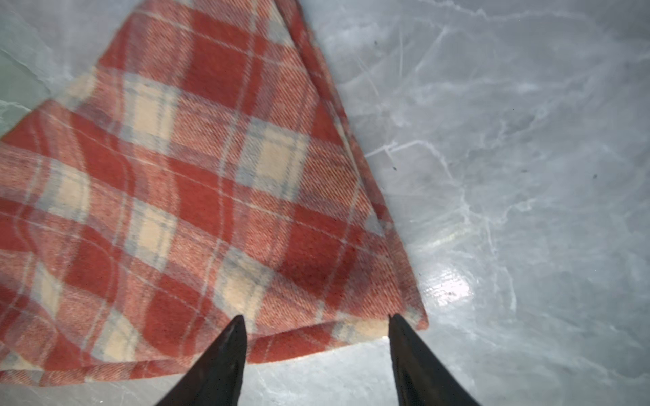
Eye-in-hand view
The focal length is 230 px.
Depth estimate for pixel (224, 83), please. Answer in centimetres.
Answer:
~15.7 centimetres
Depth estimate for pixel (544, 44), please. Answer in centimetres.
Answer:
~13.5 centimetres
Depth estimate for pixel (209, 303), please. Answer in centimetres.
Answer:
~17.3 centimetres
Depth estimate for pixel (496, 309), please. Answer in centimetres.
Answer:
~14.9 centimetres
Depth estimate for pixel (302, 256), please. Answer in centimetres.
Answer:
~16.0 centimetres
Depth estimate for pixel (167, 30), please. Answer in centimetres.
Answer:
~15.3 centimetres
